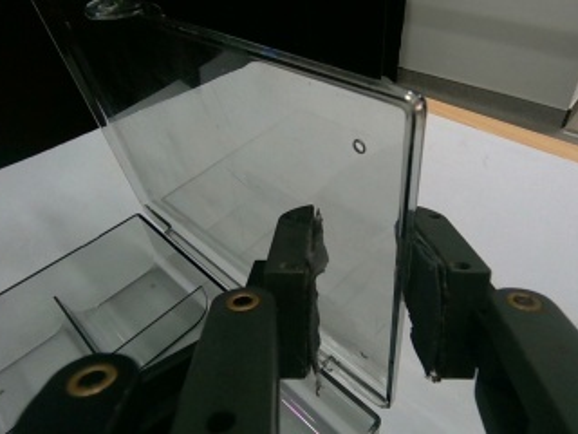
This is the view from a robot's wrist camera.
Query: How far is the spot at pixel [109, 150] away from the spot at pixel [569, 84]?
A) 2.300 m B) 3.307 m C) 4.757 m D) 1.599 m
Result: D
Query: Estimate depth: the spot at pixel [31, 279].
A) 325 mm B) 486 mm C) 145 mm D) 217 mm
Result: D
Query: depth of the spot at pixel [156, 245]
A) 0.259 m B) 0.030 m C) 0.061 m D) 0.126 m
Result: A
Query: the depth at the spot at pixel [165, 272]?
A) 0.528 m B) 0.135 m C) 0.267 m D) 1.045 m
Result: C
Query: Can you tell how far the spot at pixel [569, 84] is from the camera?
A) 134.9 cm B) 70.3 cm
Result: A
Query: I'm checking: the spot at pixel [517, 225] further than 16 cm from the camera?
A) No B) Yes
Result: B
